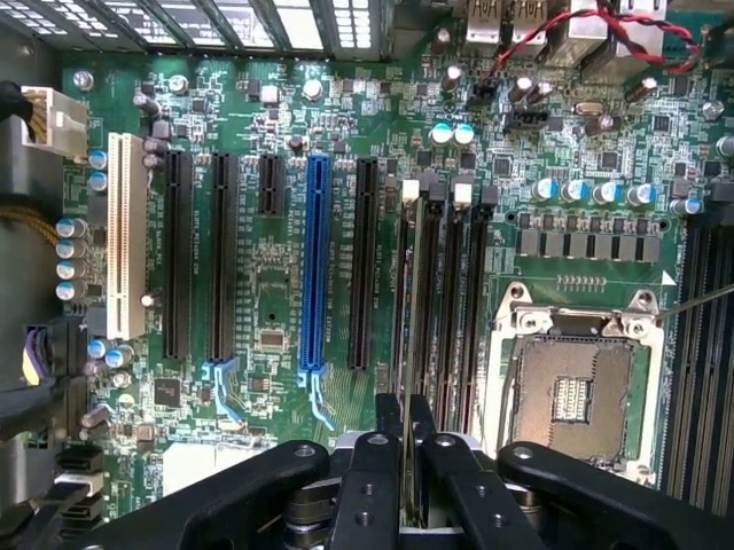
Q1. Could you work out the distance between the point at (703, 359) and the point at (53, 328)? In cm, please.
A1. about 27.8 centimeters

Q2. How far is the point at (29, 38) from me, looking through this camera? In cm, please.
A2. about 18.4 centimeters

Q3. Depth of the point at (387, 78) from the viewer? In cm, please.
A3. about 19.3 centimeters

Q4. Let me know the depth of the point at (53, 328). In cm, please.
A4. about 18.2 centimeters

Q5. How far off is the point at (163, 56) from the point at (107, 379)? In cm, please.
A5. about 14.7 centimeters

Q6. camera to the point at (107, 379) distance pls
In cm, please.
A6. about 20.5 centimeters

